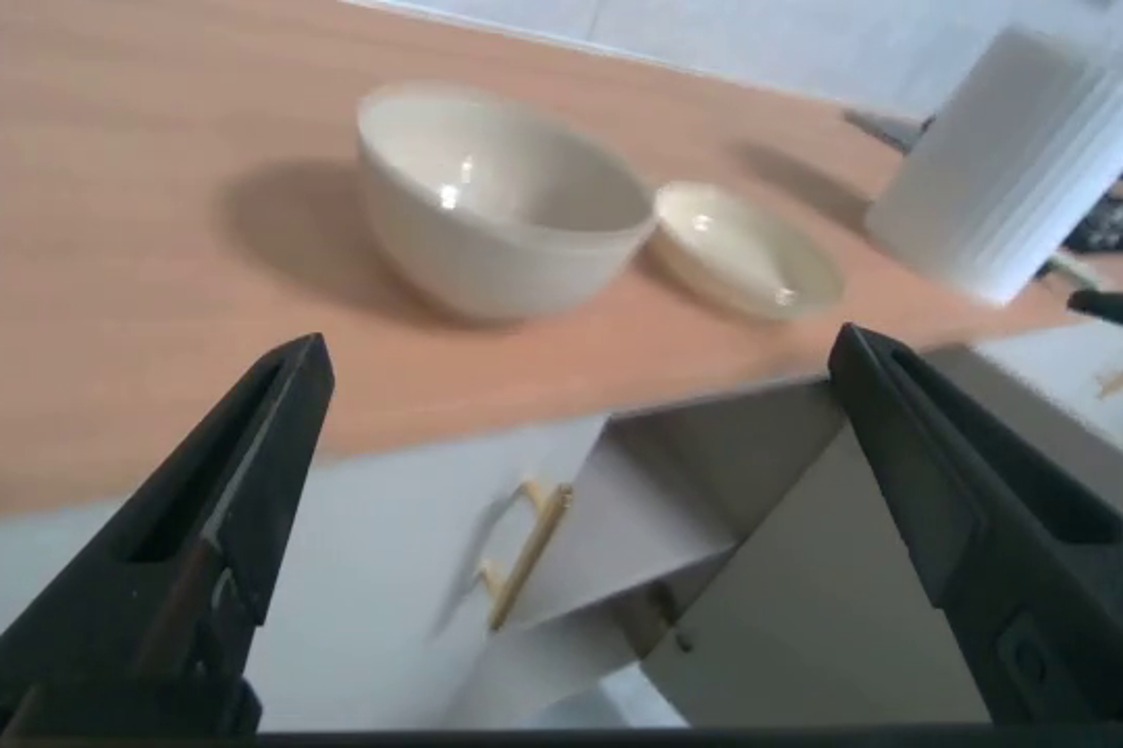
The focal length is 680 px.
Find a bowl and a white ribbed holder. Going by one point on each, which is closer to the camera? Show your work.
Bowl: at (506, 204), depth ≈ 36.7 cm
White ribbed holder: at (1042, 127), depth ≈ 49.6 cm
Comparison: 36.7 < 49.6
Closer to the camera: bowl
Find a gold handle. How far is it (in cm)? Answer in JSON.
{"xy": [502, 584], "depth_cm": 43.9}
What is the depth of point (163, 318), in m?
0.251
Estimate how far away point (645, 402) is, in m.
0.338
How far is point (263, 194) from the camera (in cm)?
33.1
